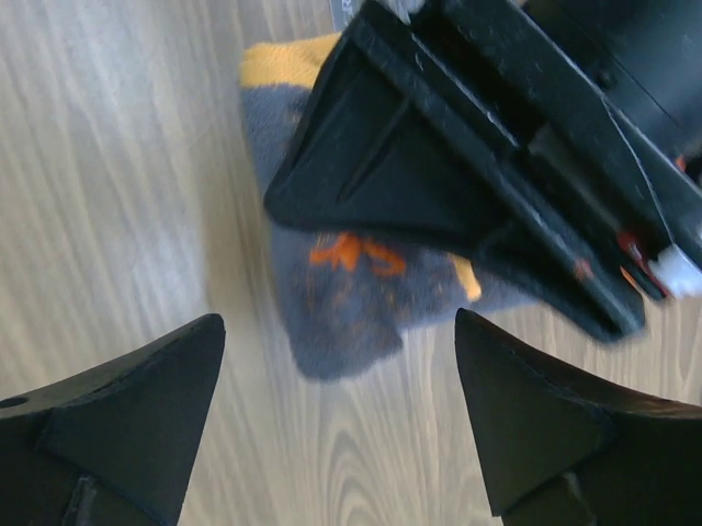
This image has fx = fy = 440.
the spot at (372,36) depth from viewpoint (mm): 97
depth offset the spot at (400,178) relative to the spot at (64,395) (mm): 42
farther of the spot at (609,76) and the spot at (682,300): spot at (682,300)
the spot at (216,207) depth (mm): 180
